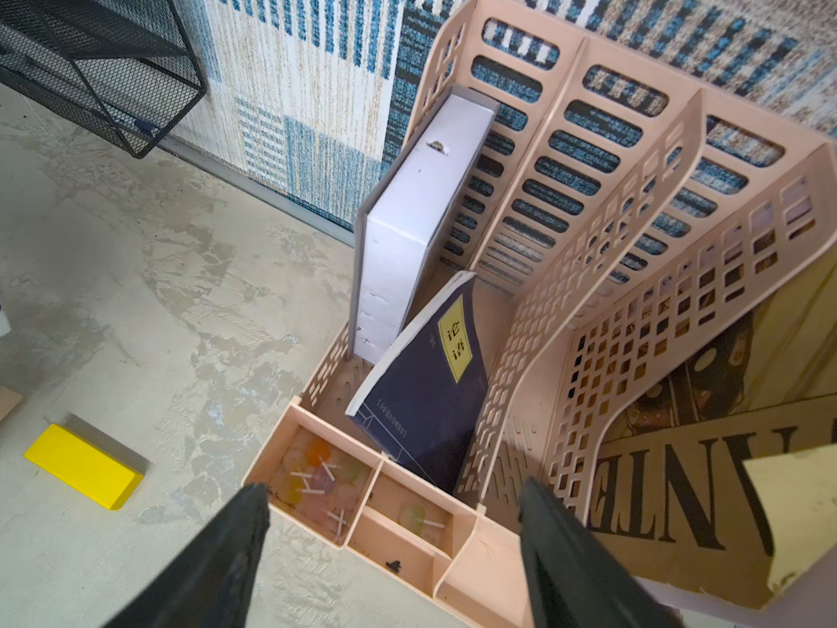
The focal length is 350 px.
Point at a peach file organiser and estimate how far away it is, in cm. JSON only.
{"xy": [648, 201], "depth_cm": 23.5}
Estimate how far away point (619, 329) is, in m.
0.367
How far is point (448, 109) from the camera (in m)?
0.277
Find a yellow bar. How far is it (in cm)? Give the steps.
Pixel: (59, 452)
Edge pixels: (37, 438), (130, 495)
Apparent span = sqrt((130 - 37)^2 + (495 - 438)^2) = 109 px
Real span ≈ 9.6 cm
Depth = focal length * real span / apparent span = 350 * 9.6 / 109 = 30.8 cm
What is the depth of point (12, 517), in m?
0.294
